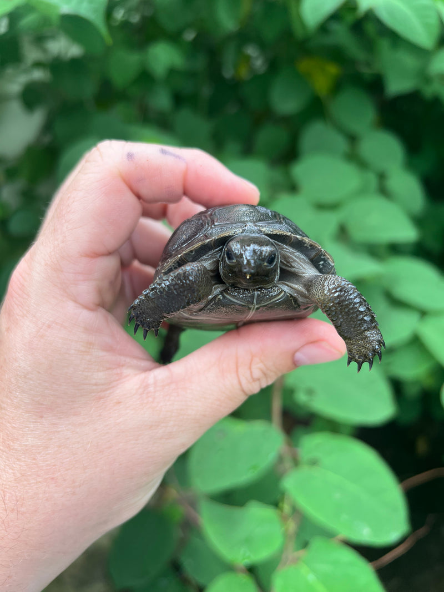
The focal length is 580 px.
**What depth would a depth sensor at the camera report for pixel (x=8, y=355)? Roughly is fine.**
around 23 centimeters

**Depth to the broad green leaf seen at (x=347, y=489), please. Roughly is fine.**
around 25 centimeters

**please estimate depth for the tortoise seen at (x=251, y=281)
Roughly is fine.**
around 22 centimeters

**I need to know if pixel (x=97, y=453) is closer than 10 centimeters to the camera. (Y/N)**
N

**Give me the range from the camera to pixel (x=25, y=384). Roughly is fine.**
around 23 centimeters

